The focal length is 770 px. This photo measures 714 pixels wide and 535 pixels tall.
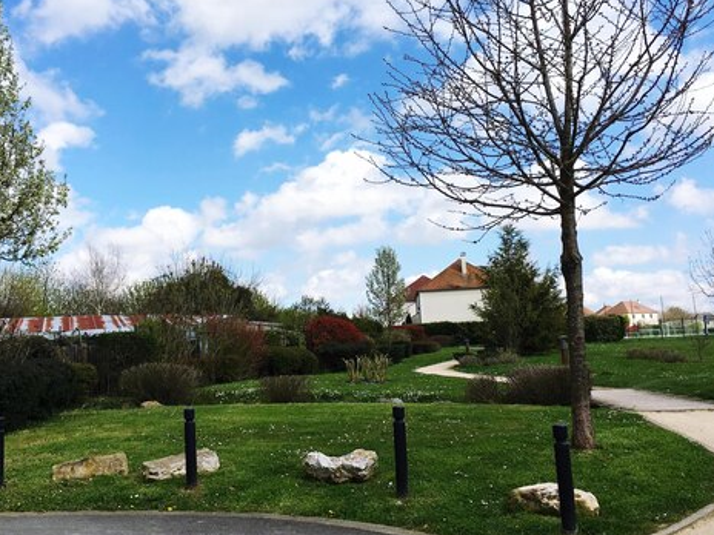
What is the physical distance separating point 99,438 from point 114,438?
0.36 m

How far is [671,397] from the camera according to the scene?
1821cm

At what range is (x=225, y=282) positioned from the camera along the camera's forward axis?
43.5m

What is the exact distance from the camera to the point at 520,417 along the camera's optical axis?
45.6ft

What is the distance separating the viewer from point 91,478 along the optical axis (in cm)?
982

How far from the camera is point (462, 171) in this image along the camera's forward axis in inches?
410

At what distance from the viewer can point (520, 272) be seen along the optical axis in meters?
37.2

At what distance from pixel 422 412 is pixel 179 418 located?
490 cm

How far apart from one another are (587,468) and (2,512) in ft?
22.4

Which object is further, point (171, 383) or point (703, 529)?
point (171, 383)

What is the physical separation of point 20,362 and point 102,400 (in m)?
4.03

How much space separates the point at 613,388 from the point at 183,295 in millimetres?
19549

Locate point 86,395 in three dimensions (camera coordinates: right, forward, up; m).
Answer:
(-8.24, 23.30, -3.92)

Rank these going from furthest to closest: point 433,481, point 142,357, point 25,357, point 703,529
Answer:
point 142,357 → point 25,357 → point 433,481 → point 703,529

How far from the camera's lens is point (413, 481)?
8.94 m

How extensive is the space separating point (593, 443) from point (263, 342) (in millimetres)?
23688

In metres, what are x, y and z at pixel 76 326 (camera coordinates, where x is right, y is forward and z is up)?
(-12.43, 33.75, -2.63)

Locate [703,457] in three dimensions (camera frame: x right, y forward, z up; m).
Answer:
(4.60, 10.42, -2.52)

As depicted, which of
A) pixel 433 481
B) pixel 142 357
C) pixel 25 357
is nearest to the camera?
pixel 433 481

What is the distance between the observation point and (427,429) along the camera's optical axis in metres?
12.6

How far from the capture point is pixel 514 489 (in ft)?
26.5

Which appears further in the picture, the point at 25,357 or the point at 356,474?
the point at 25,357

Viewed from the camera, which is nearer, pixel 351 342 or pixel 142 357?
pixel 142 357
